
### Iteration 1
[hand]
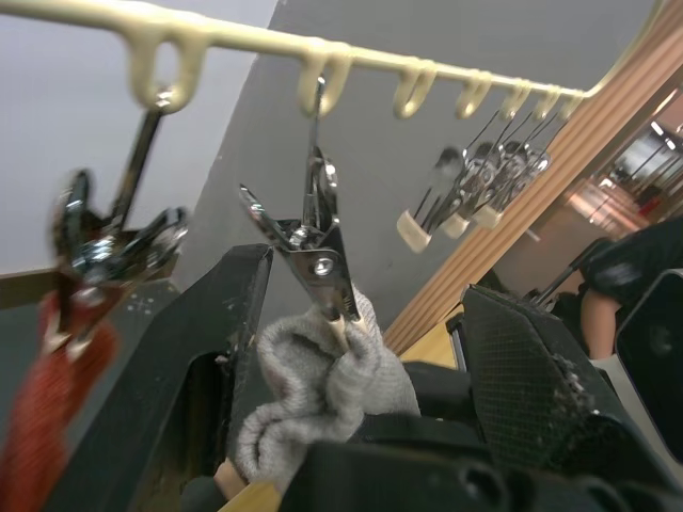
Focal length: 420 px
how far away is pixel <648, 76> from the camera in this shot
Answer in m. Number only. 0.37
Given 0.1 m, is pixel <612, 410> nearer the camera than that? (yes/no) yes
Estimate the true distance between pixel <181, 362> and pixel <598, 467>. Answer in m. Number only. 0.07
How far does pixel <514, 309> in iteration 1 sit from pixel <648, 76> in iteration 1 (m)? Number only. 0.42
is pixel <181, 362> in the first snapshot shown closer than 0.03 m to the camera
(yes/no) no

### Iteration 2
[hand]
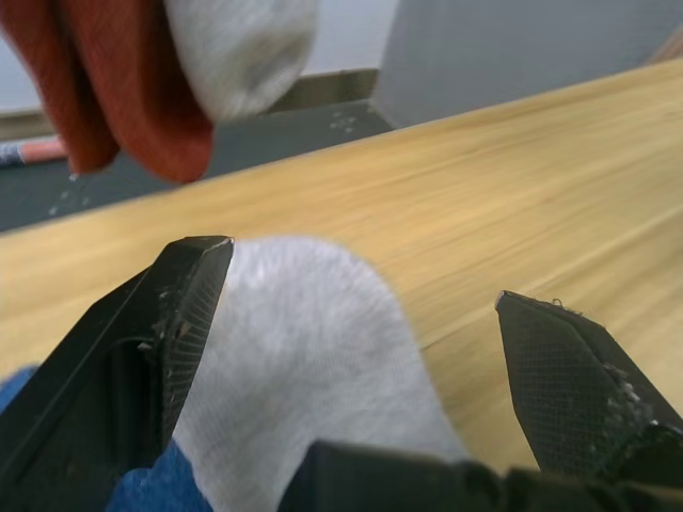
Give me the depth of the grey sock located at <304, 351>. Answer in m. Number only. 0.14
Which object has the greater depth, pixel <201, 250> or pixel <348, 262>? pixel <348, 262>
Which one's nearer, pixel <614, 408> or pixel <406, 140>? pixel <614, 408>
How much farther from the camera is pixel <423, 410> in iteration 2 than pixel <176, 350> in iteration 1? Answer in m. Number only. 0.08
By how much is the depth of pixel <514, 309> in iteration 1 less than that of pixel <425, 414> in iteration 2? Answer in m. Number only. 0.05
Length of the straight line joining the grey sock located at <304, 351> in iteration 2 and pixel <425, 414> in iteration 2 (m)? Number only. 0.05
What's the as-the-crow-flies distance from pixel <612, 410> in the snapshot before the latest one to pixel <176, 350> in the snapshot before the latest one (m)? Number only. 0.07
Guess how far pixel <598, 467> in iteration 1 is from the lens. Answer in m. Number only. 0.06
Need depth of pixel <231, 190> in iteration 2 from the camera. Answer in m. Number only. 0.18
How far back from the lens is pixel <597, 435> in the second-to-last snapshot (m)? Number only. 0.06
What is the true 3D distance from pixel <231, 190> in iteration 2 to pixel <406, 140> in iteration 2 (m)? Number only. 0.09
